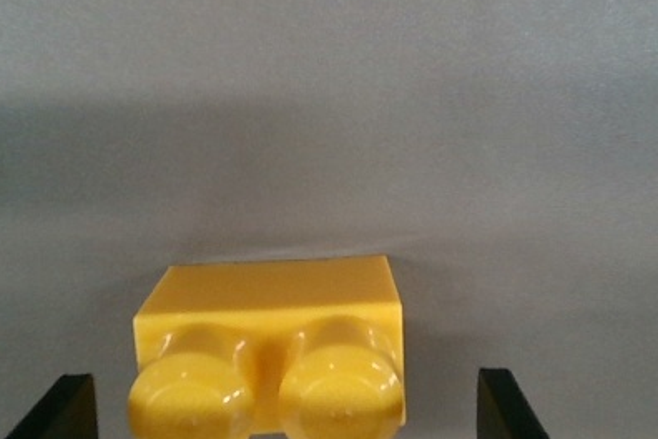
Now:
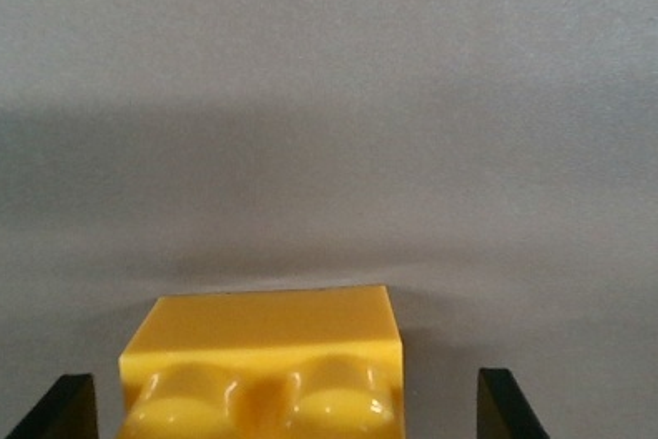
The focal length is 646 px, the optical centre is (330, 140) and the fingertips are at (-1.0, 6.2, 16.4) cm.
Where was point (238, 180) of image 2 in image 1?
[245, 154]
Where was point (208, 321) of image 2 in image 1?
[217, 287]
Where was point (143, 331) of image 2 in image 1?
[155, 295]
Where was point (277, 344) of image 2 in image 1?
[283, 306]
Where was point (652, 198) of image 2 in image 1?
[643, 172]
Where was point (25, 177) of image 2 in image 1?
[41, 151]
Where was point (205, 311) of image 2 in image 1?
[213, 278]
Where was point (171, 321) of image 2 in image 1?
[182, 286]
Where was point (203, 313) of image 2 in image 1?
[212, 280]
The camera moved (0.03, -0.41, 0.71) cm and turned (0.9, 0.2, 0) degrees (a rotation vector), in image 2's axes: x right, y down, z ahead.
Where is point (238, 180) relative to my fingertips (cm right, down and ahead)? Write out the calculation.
Match in image 1: (245, 154)
Lens distortion: small
Corrected for the turn = (245, 154) rotated by (-0.9, -0.2, 0) degrees = (243, 164)
Parallax in y = 164 - 180 = -16 px
Pixels from centre = 164 - 140 = 24 px
Depth = (focal length * move down - pixels from centre * move ahead) / parallax = (646 * (-0.41) - 24 * 0.71) / (-16) = (-264.86 - 17.04) / (-16) = -281.9 / (-16) = 17.6 cm
Right of the camera = (x - centre x) * depth / focal length = (238 - 330) * 17.6 / 646 = -2.5 cm
Down from the camera = (y - centre y) * depth / focal length = (180 - 140) * 17.6 / 646 = 1.1 cm
From the fingertips = (right, down, depth) - fingertips = (-2.5, 1.1, 17.6) - (-1.0, 6.2, 16.4) = (-1.5, -5.1, 1.2) cm
Between the fingers? no
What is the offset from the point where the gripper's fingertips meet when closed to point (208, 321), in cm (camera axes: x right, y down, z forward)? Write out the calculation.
Match in image 1: (217, 287)
Lens distortion: small
Corrected for the turn = (217, 287) rotated by (-0.9, -0.2, 0) degrees = (214, 298)
Parallax in y = 298 - 321 = -23 px
Pixels from centre = 298 - 140 = 158 px
Depth = (focal length * move down - pixels from centre * move ahead) / parallax = (646 * (-0.41) - 158 * 0.71) / (-23) = (-264.86 - 112.18) / (-23) = -377.04 / (-23) = 16.4 cm
Right of the camera = (x - centre x) * depth / focal length = (208 - 330) * 16.4 / 646 = -3.1 cm
Down from the camera = (y - centre y) * depth / focal length = (321 - 140) * 16.4 / 646 = 4.6 cm
From the fingertips = (right, down, depth) - fingertips = (-3.1, 4.6, 16.4) - (-1.0, 6.2, 16.4) = (-2.1, -1.6, 0.0) cm
Between the fingers? maybe
